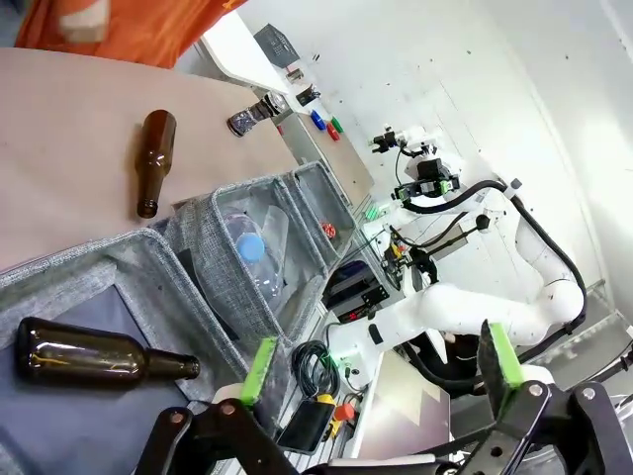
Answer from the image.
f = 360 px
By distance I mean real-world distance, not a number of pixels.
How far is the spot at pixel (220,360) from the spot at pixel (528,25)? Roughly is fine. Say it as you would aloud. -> Three hundred seventeen centimetres
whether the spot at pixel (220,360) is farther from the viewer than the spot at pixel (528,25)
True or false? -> False
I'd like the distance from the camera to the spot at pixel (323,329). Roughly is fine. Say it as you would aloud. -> One hundred two centimetres
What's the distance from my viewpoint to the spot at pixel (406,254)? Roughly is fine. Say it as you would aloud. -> Two hundred forty-three centimetres
